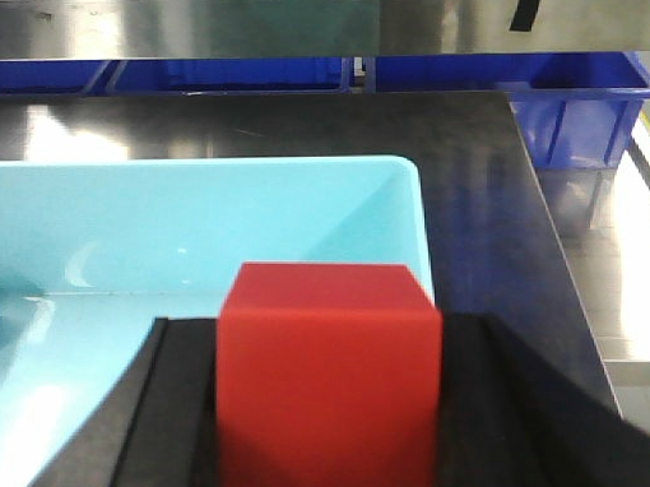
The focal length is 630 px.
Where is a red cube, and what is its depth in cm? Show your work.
Position in the image: (328, 348)
Endpoints: (217, 388), (439, 388)
Apparent size = 439 - 217 = 222 px
Actual size: about 3.2 cm
Depth = focal length * actual size / apparent size = 630 * 3.2 / 222 = 9.1 cm
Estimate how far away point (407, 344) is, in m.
0.092
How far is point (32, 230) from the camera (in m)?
0.371
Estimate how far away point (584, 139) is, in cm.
110.4
